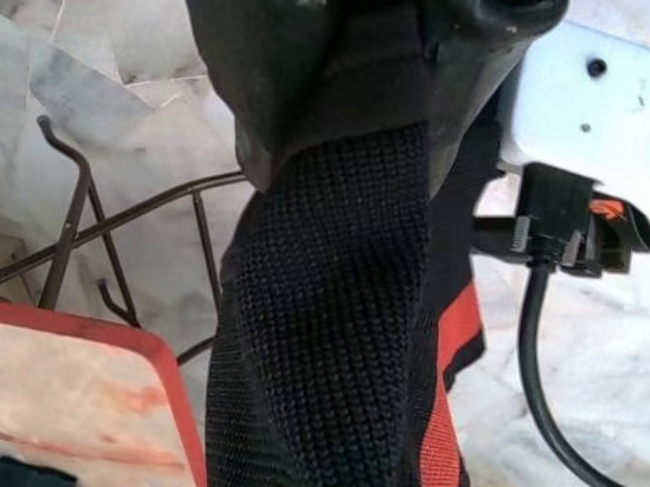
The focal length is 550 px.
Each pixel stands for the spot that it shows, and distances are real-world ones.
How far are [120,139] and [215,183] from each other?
29.2cm

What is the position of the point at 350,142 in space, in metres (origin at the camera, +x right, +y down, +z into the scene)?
(0.003, -0.011, 0.062)

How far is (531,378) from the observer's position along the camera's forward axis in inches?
7.29

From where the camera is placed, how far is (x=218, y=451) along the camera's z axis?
0.072 m

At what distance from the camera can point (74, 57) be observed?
3.447ft

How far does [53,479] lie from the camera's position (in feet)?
1.785

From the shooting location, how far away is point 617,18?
78.4 cm

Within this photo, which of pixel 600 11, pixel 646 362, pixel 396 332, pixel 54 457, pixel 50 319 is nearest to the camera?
pixel 396 332

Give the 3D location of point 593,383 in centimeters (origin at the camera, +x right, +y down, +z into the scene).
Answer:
(53.7, 28.0, 112.5)

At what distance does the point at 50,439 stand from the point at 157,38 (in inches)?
28.35

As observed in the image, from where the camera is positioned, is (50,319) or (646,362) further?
(646,362)

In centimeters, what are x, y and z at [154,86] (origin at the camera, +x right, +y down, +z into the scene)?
(-32.4, -29.9, 104.0)

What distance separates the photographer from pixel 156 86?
103.9 centimetres

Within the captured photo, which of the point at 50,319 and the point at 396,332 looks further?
the point at 50,319

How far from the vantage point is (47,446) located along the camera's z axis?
531mm

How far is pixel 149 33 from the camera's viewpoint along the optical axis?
3.218 ft

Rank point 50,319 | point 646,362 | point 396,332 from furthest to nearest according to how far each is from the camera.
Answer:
point 646,362 → point 50,319 → point 396,332

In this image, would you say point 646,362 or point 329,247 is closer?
point 329,247

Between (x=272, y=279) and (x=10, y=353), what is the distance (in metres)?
0.486

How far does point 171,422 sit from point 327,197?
1.481ft

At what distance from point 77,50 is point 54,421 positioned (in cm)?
79.2

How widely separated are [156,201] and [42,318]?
0.494 meters

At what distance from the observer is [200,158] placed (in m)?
1.109
